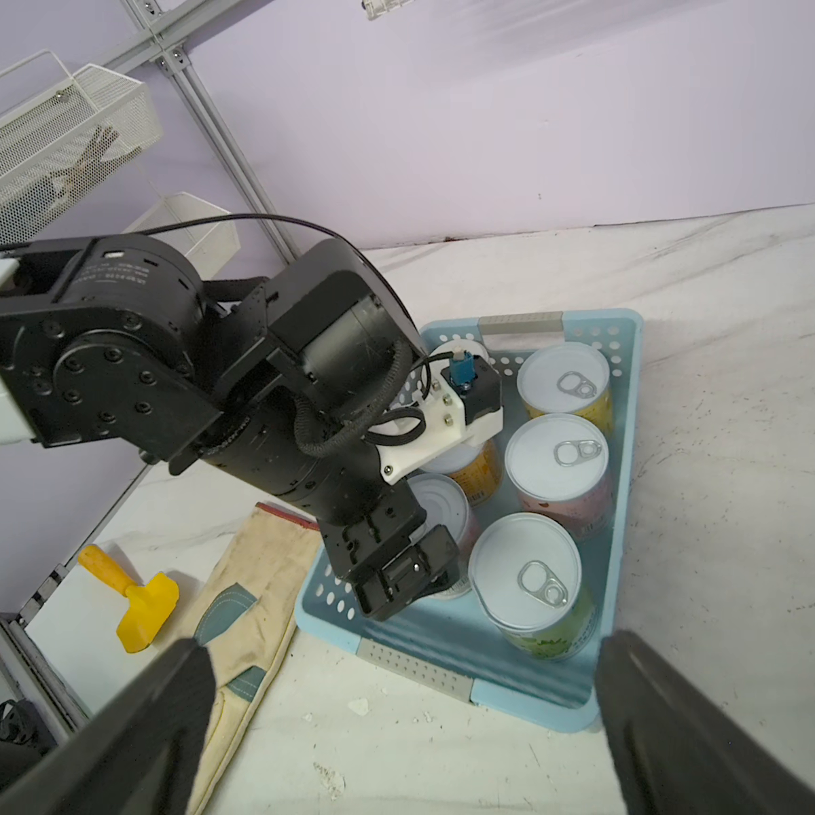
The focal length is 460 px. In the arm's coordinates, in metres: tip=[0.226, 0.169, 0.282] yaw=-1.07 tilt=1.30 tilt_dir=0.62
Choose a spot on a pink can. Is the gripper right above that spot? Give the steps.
Pink can: pixel (558, 456)
Where the gripper would land: below the picture
Error right in the picture ≈ 0.044 m
Error up in the picture ≈ 0.190 m
Picture right, in the arm's axes = (cos(yaw), sin(yaw)) = (cos(-1.07), sin(-1.07)) = (0.480, -0.877)
Picture up, in the arm's axes = (-sin(yaw), cos(yaw)) = (0.877, 0.480)
Move = error right × picture right + error up × picture up = 0.044 × (0.480, -0.877) + 0.190 × (0.877, 0.480) = (0.188, 0.053) m
Target = tip + move = (0.226, 0.169) + (0.188, 0.053) = (0.414, 0.222) m
Distance to move = √(0.188² + 0.053²) = 0.195 m
Lined up (within 0.02 m)? 0.195 ≥ 0.02, so no
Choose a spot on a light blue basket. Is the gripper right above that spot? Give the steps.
Light blue basket: pixel (440, 643)
Where the gripper would land: below the picture
Error right in the picture ≈ -0.079 m
Error up in the picture ≈ 0.103 m
Picture right, in the arm's axes = (cos(yaw), sin(yaw)) = (cos(-1.07), sin(-1.07)) = (0.480, -0.877)
Picture up, in the arm's axes = (-sin(yaw), cos(yaw)) = (0.877, 0.480)
Move = error right × picture right + error up × picture up = -0.079 × (0.480, -0.877) + 0.103 × (0.877, 0.480) = (0.052, 0.119) m
Target = tip + move = (0.226, 0.169) + (0.052, 0.119) = (0.278, 0.288) m
Distance to move = √(0.052² + 0.119²) = 0.130 m
Lined up (within 0.02 m)? 0.130 ≥ 0.02, so no
